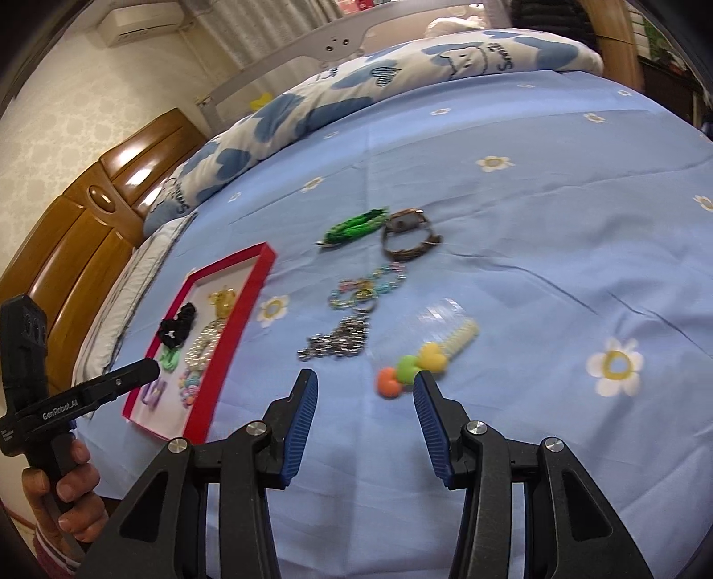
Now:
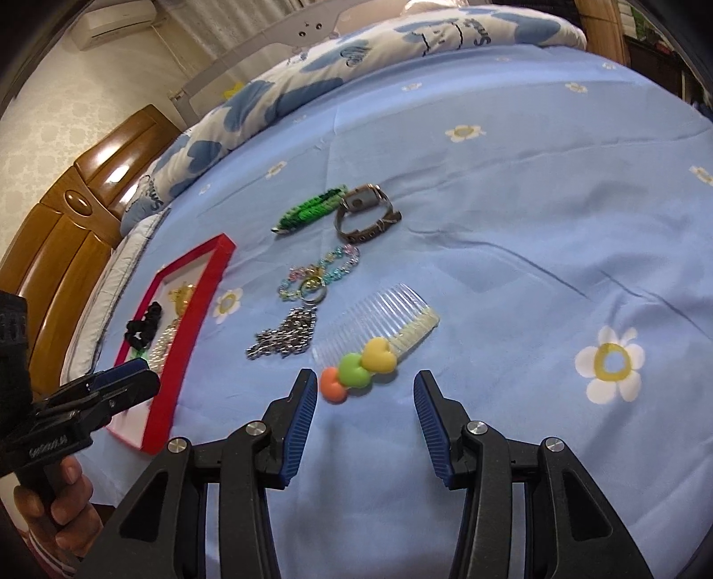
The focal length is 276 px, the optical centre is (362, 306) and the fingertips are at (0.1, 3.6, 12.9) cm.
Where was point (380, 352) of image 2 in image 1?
[433, 354]
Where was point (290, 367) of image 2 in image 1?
[344, 369]
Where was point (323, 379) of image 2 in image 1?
[381, 378]
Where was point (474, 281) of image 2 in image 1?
[507, 299]
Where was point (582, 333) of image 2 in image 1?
[593, 343]
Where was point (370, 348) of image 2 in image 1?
[424, 351]
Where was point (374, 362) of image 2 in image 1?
[429, 362]
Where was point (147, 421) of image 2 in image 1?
[188, 417]
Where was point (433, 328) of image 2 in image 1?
[475, 337]
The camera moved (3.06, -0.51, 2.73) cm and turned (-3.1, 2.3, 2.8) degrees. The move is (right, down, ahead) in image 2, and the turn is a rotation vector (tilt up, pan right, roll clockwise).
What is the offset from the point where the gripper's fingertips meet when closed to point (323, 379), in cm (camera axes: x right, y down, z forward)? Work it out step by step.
Same point in image 1: (381, 378)
Lens distortion: small
Corrected for the turn = (381, 378) rotated by (3.1, -2.3, -2.8) degrees = (373, 361)
Disparity in x = 373 - 323 = 50 px
Pixels from centre = 373 - 362 = 11 px
Depth = (focal length × move right - pixels from centre × move ahead) / disparity = (276 × 3.06 - 11 × 2.73) / 50 = (844.56 - 30.03) / 50 = 814.53 / 50 = 16.3 cm
Right of the camera ≈ -2.4 cm
Down from the camera ≈ 4.5 cm
From the fingertips = (right, down, depth) - fingertips = (-2.4, 4.5, 16.3) - (0.1, 3.6, 12.9) = (-2.5, 0.9, 3.4) cm
Between the fingers? no
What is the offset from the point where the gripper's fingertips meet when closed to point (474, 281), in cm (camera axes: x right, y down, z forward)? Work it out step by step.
Same point in image 1: (507, 299)
Lens distortion: too large to triangulate
Depth by eye ≈ 16.1 cm
Right of the camera ≈ 7.0 cm
Down from the camera ≈ -1.6 cm
From the fingertips = (right, down, depth) - fingertips = (7.0, -1.6, 16.1) - (0.1, 3.6, 12.9) = (6.9, -5.2, 3.2) cm
Between the fingers? no
